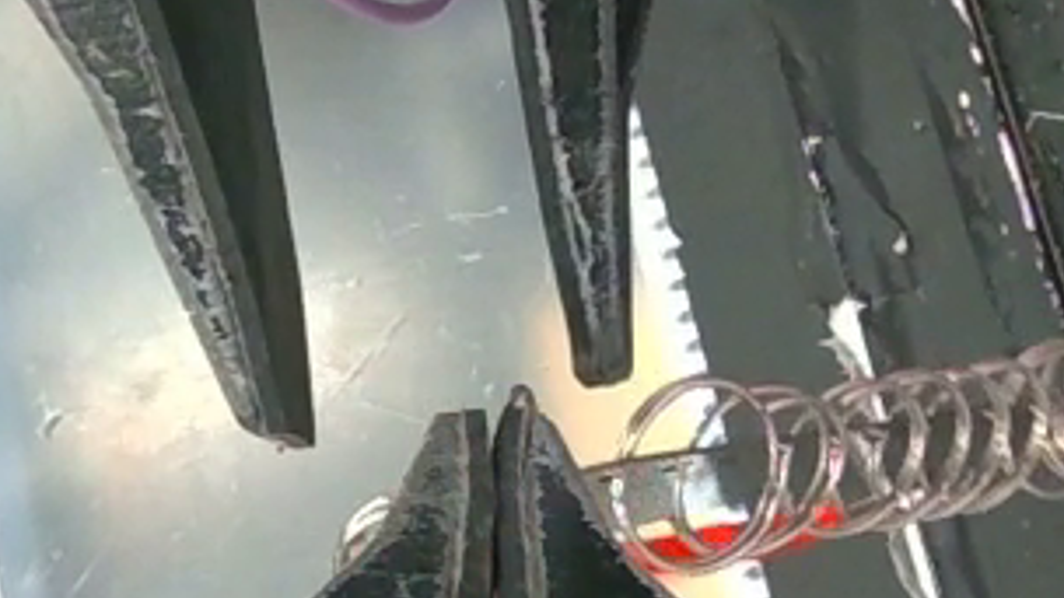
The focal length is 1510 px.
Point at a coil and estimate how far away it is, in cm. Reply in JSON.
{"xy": [918, 445], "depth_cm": 45.5}
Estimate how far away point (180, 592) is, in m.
0.62
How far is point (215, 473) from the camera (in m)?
0.61
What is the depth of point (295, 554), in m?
0.59
